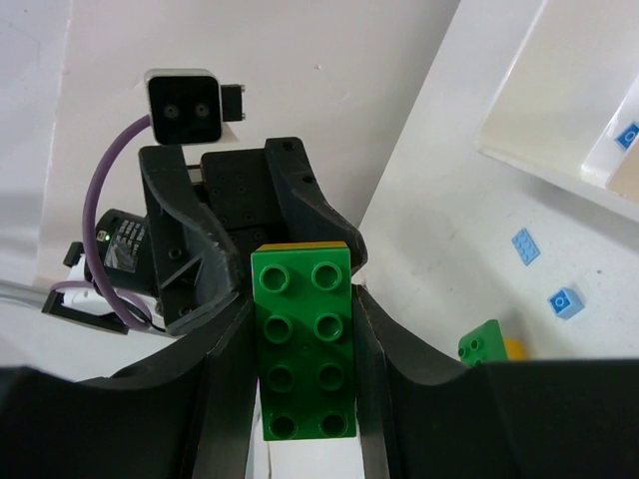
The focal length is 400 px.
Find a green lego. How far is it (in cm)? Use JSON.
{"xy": [482, 344], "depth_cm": 30.6}
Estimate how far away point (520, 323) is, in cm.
32.0
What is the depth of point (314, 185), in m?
0.208
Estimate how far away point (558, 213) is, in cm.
31.5
